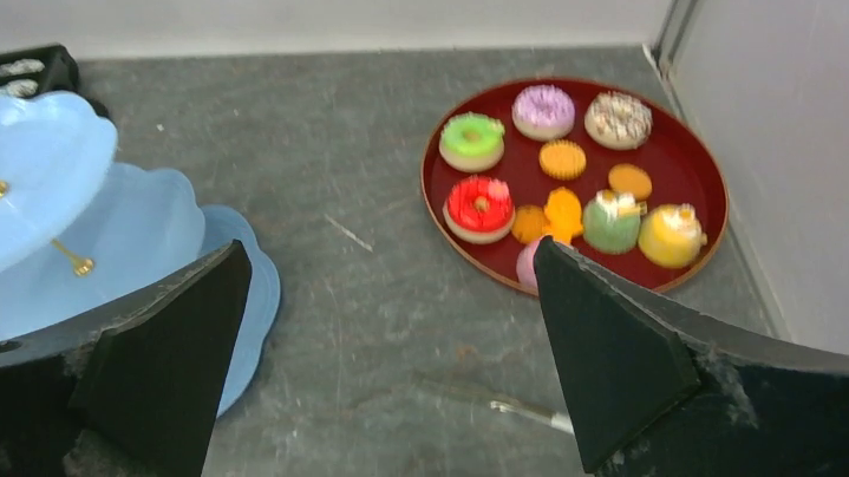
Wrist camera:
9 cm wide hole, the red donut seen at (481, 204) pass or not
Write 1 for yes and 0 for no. 1
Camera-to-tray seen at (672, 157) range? approximately 54.5 cm
